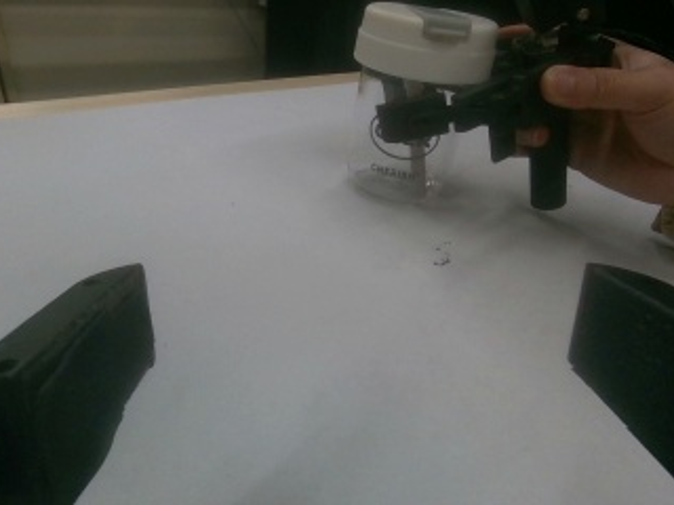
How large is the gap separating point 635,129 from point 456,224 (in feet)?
0.359

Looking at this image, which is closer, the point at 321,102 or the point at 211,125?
the point at 211,125

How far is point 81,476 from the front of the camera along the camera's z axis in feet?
0.215

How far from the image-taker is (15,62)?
1.204 metres

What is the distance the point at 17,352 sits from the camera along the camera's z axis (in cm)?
5.8

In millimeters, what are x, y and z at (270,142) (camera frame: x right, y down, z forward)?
(-55, -91, 375)

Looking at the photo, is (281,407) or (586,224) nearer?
(281,407)

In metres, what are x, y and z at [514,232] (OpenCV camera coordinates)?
(0.117, -0.013, 0.307)

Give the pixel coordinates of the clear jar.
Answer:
[403, 158]

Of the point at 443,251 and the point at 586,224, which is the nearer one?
the point at 443,251

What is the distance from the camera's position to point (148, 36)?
4.621ft

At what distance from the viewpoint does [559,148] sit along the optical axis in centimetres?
29.1

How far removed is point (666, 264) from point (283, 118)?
1.047ft

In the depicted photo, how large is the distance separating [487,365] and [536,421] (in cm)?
3.0

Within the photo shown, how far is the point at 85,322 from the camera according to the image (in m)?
0.068

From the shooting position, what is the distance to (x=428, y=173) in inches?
11.46

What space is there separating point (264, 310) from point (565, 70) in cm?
18.9

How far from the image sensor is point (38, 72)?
4.126ft
